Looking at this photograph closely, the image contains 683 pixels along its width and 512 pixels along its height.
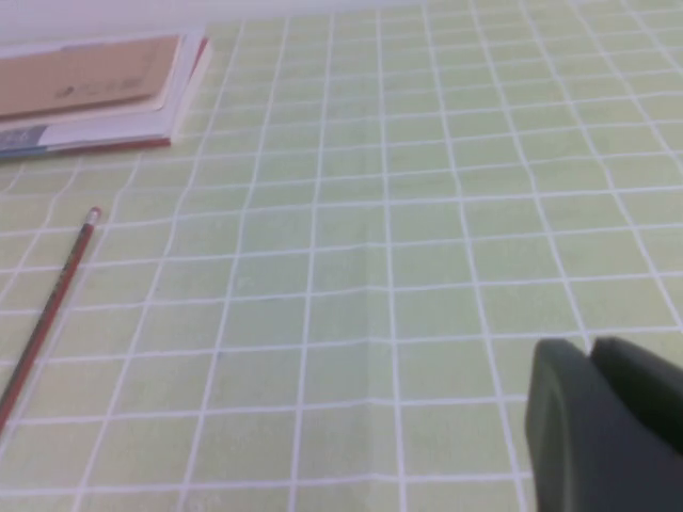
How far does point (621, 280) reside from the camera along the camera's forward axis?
1.165 feet

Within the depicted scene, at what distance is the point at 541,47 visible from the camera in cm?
58.1

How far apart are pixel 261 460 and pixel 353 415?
47 millimetres

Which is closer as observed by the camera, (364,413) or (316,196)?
(364,413)

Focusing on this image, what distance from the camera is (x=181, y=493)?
11.23 inches

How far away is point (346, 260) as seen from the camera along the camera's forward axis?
1.287ft

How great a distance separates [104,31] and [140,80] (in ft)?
0.75

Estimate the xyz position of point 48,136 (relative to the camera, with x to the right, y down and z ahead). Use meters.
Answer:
(-0.226, -0.101, 0.517)

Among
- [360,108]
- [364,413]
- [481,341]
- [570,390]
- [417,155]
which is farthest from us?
[360,108]

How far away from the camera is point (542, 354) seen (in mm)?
111

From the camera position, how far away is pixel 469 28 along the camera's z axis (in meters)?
0.63

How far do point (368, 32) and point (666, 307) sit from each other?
42.7cm

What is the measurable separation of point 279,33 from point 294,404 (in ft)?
1.56

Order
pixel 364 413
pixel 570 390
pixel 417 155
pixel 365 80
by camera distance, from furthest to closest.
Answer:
pixel 365 80, pixel 417 155, pixel 364 413, pixel 570 390

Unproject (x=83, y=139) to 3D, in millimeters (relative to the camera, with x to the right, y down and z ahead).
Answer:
(-195, -98, 510)

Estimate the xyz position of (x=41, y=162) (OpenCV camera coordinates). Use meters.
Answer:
(-0.235, -0.081, 0.524)

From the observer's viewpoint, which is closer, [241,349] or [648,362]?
[648,362]

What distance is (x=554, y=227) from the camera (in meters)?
0.39

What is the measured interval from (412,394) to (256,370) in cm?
8.1

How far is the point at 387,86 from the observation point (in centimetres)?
55.7

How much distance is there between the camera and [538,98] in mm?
515

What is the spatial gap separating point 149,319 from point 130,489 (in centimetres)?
10.8

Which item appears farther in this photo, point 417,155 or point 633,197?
point 417,155
